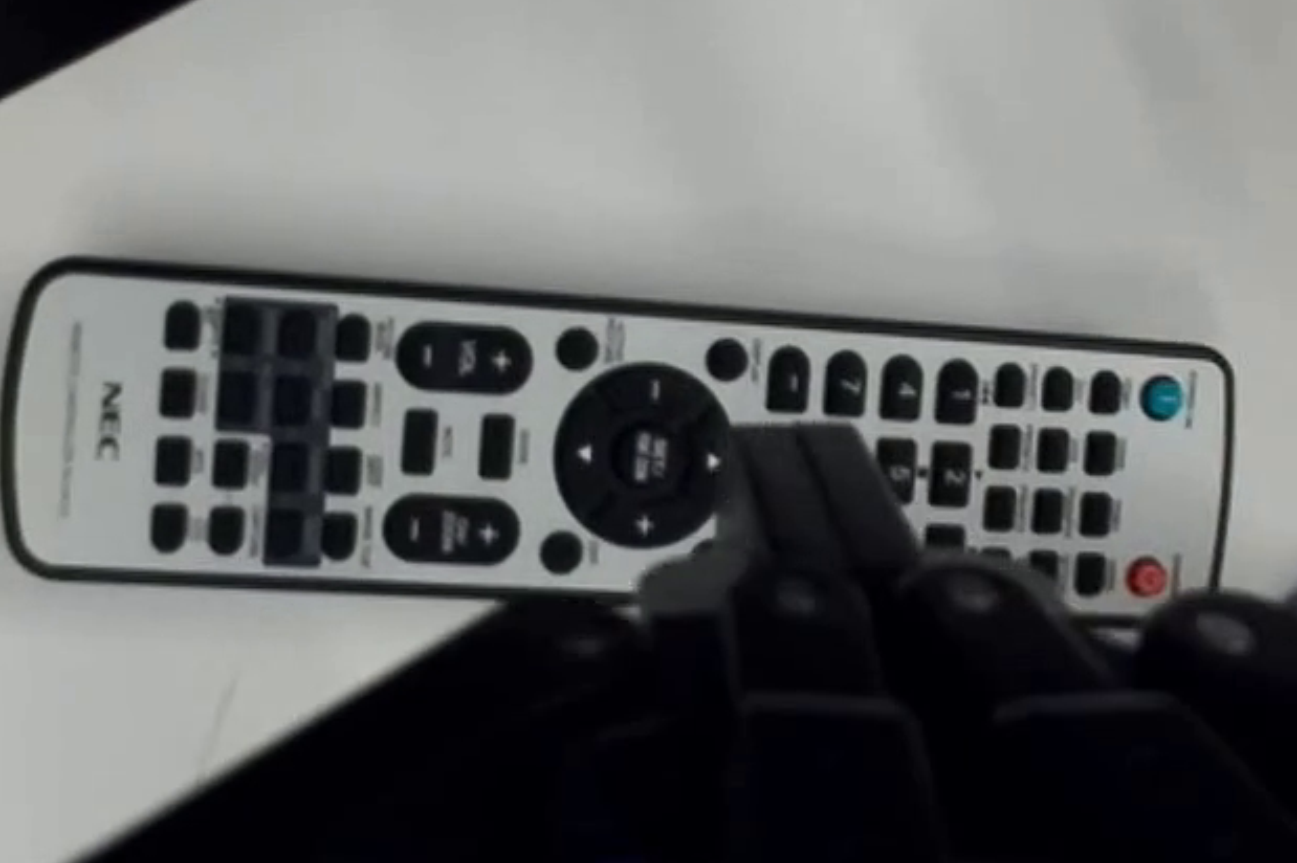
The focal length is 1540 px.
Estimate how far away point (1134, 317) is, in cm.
29.9
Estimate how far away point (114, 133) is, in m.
0.262
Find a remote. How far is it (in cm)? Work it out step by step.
Pixel: (275, 432)
Opposite edges: (2, 414), (1228, 478)
Apparent size = √((1228 - 2)² + (478 - 414)²) = 1228 px
Real size ≈ 21.8 cm
Depth = focal length · real size / apparent size = 1540 · 21.8 / 1228 = 27.3 cm
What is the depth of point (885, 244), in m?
0.289
